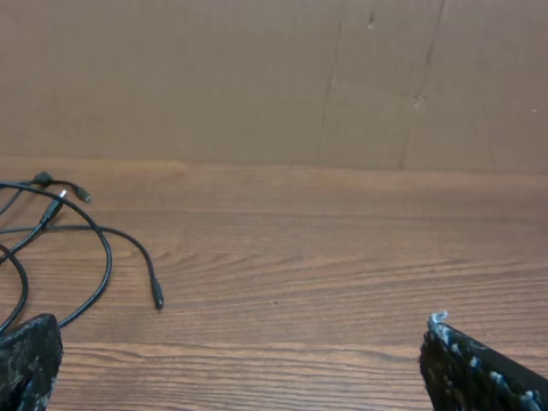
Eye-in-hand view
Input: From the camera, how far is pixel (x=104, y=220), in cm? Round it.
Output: 43
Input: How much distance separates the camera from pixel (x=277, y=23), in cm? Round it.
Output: 52
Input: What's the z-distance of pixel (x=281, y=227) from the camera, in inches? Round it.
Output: 18
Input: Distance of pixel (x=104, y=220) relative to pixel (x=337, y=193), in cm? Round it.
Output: 32
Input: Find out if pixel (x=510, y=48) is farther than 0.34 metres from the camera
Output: Yes.
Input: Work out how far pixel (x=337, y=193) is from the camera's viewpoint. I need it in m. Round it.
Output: 0.55
